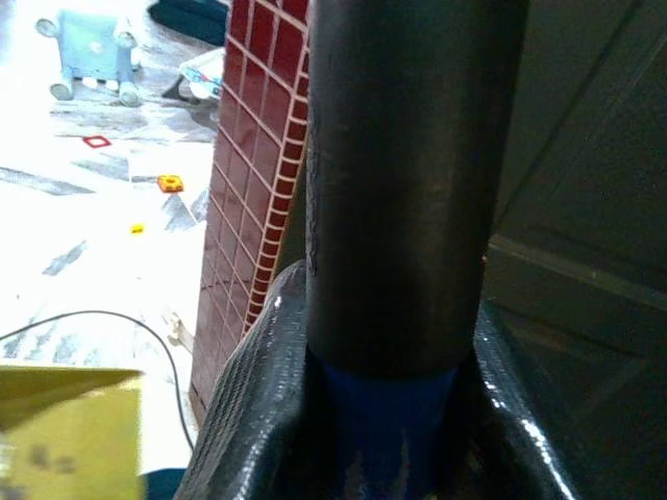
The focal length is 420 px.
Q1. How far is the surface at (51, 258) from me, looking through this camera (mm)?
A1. 1062 mm

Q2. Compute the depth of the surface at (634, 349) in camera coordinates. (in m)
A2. 0.505 m

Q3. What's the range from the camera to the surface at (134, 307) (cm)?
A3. 101.4 cm

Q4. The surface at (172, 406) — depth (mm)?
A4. 861 mm

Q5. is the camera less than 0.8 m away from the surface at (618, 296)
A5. yes

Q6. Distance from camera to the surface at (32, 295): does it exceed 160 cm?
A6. no

